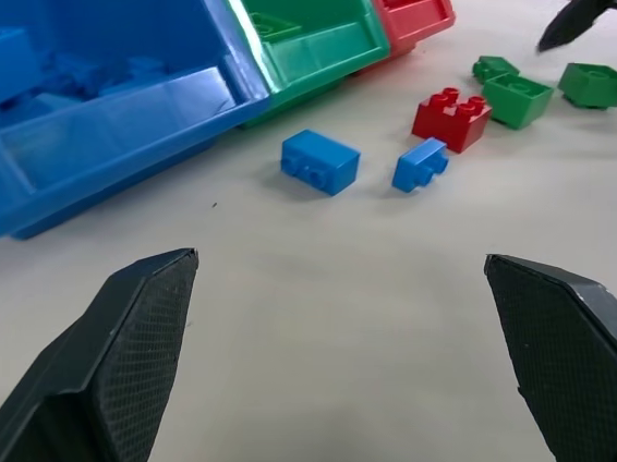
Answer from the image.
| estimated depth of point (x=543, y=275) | 8 centimetres. |
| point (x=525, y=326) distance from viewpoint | 8 centimetres. |
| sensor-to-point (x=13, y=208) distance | 14 centimetres. |
